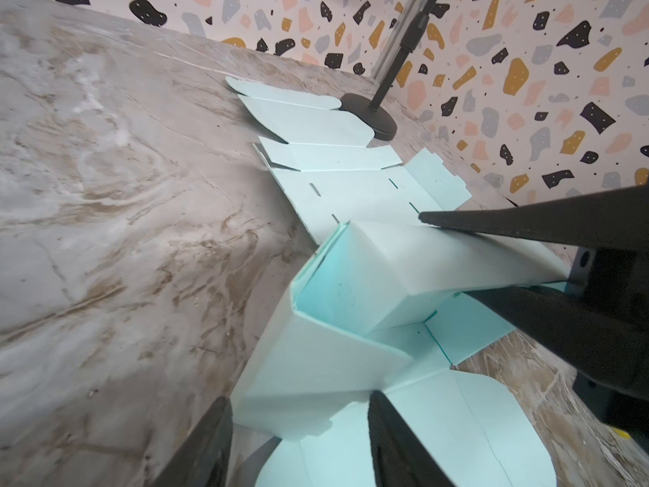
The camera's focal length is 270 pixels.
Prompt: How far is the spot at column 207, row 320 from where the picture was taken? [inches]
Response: approx. 6.3 inches

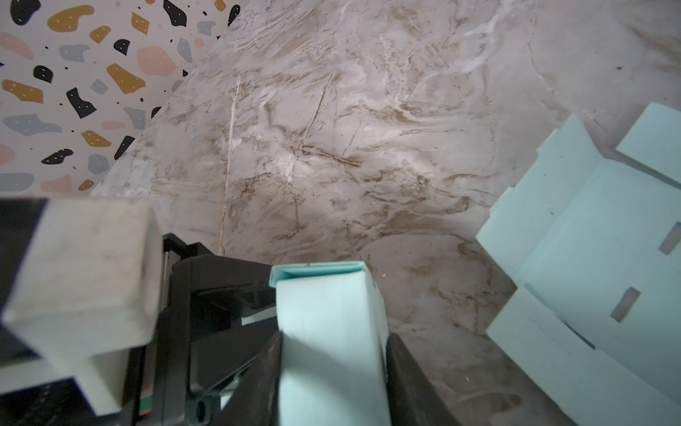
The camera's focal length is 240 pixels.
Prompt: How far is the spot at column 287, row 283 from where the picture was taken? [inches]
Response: approx. 3.8 inches

